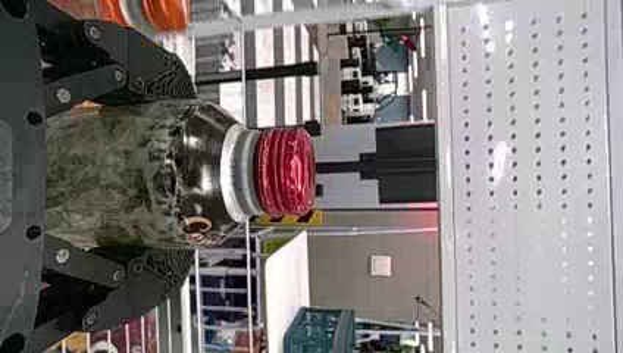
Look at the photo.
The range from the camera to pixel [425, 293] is 1938 mm.
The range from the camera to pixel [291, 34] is 4475 mm.
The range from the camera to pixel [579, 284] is 351 mm.
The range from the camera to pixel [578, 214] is 351 mm.
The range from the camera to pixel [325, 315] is 1434 mm.
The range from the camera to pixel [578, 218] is 351 mm.
